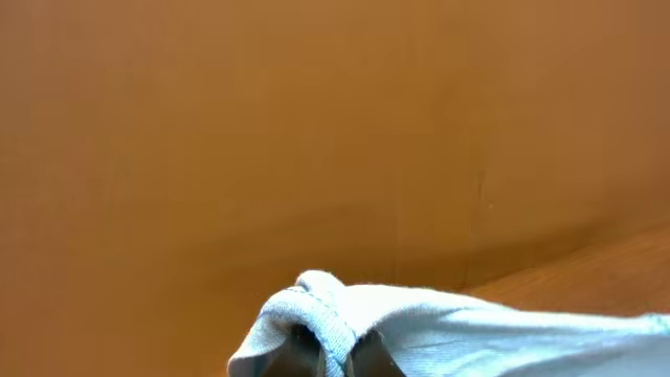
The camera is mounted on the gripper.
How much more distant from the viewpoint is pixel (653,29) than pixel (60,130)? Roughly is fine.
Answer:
121 millimetres.
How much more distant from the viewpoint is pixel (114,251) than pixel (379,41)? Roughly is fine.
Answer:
59 millimetres.
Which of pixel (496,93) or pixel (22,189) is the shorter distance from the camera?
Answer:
Pixel (22,189).
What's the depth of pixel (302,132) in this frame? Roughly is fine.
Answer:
373 millimetres.
